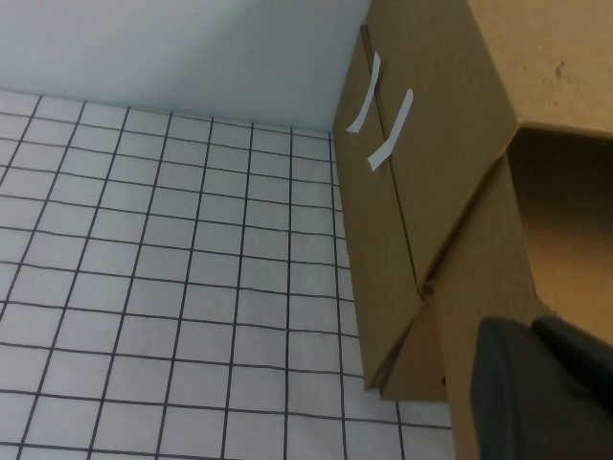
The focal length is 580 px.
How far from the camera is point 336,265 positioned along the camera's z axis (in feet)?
1.880

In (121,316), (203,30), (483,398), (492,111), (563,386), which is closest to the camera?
(563,386)

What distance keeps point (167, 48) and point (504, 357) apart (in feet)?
1.931

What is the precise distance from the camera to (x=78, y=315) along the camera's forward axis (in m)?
0.490

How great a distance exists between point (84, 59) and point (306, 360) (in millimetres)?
397

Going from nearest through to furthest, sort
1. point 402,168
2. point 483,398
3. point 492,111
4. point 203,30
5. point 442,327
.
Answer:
point 483,398 < point 492,111 < point 442,327 < point 402,168 < point 203,30

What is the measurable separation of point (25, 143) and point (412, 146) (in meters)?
0.417

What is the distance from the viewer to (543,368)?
0.094 meters

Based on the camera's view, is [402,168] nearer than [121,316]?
Yes

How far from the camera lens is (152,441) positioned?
0.432 meters

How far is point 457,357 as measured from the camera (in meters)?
0.332

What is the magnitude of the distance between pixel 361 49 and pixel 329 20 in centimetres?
4.6

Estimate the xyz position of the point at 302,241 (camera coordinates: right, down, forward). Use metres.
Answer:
(-0.007, 0.005, 0.587)

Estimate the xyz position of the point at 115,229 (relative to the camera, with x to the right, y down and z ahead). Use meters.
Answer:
(-0.183, -0.006, 0.555)

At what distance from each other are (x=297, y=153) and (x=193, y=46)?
0.527 ft

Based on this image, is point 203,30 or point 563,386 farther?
point 203,30

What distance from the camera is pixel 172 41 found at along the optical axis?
1.997 feet

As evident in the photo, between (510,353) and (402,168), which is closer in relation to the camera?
(510,353)

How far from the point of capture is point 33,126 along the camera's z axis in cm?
62.7

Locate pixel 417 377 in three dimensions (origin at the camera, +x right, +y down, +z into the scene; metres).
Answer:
(0.083, 0.108, 0.448)

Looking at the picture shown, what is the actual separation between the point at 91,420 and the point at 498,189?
0.333 m

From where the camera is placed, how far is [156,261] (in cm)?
53.9

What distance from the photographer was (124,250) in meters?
0.541
